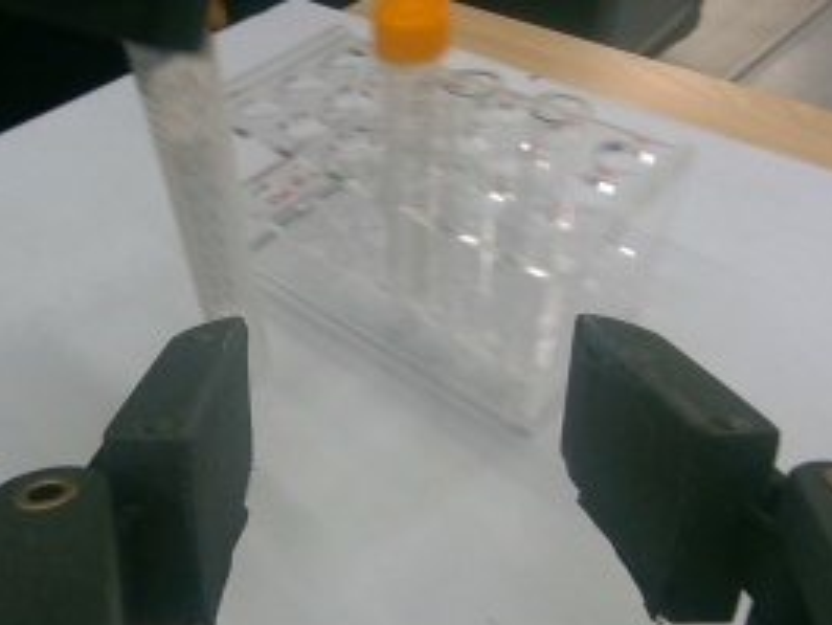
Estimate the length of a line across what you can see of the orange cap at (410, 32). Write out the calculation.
Real size ≈ 2.0 cm
Endpoints: (375, 32), (450, 32)
Size in pixels = 450 − 375 = 75 px
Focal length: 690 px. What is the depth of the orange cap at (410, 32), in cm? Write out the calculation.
Depth = focal length × real size ÷ size in pixels = 690 × 2.0 ÷ 75 = 18.4 cm
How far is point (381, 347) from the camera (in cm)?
26.6
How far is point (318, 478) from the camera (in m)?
0.227
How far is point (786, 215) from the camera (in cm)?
30.5
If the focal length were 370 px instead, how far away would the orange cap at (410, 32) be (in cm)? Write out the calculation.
Depth = focal length × real size ÷ size in pixels = 370 × 2.0 ÷ 75 = 9.9 cm
